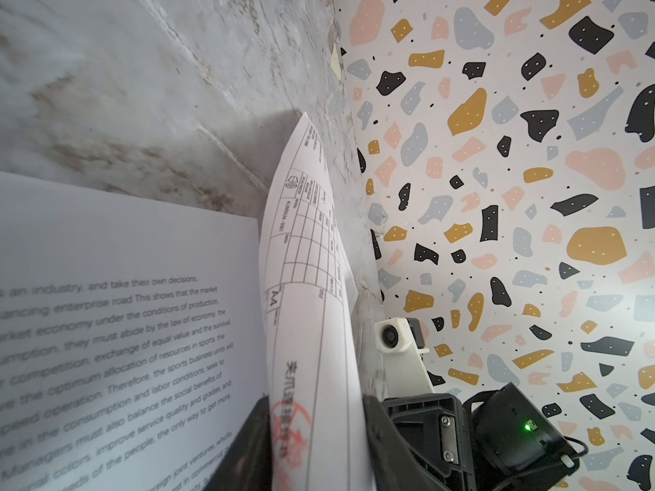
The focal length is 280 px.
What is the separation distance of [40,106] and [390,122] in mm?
440

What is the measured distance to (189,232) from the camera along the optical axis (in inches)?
5.57

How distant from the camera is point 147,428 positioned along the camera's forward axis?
4.31 inches

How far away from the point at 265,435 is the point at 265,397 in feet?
0.054

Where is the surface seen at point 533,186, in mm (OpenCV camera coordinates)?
(300, -79, 413)

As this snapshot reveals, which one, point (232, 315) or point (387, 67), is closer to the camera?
point (232, 315)

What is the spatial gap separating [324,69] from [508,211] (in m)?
0.331

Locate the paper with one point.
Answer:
(306,263)

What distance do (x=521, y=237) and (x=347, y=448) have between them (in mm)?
474

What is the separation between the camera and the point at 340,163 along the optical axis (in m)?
0.346

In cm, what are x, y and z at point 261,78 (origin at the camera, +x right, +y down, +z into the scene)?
(-5.2, -12.0, 21.6)

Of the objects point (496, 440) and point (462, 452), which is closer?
point (462, 452)

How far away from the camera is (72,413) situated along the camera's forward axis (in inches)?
3.51

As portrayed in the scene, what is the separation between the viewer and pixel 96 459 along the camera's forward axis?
93 mm

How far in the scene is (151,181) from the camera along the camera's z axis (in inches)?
4.99

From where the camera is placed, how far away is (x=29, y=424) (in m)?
0.080

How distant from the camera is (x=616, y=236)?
0.394m

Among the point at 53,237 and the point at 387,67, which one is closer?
the point at 53,237
